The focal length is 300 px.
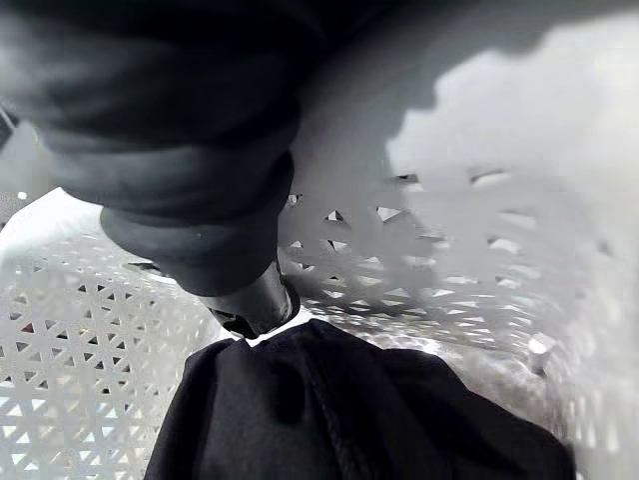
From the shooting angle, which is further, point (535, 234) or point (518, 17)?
point (535, 234)

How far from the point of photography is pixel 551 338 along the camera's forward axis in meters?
0.110

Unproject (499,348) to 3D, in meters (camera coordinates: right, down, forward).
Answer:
(0.093, 0.048, 0.149)

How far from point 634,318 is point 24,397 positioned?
10.65 inches

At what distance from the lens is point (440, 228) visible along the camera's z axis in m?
0.073

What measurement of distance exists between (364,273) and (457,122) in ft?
0.199

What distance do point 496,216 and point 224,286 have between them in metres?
0.063

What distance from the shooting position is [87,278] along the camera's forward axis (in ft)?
0.647

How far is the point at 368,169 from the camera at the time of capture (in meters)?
0.061

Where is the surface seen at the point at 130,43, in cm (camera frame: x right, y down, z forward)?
(-2.2, -2.5, 3.6)

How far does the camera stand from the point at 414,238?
7.9cm

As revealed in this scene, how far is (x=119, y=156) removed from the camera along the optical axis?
4.6cm

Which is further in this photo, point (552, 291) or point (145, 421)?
point (145, 421)

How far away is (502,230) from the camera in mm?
69

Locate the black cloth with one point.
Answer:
[339, 409]

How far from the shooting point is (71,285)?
19.1 cm

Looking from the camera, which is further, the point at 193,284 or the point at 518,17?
the point at 193,284

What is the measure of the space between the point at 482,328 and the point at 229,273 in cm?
11.4
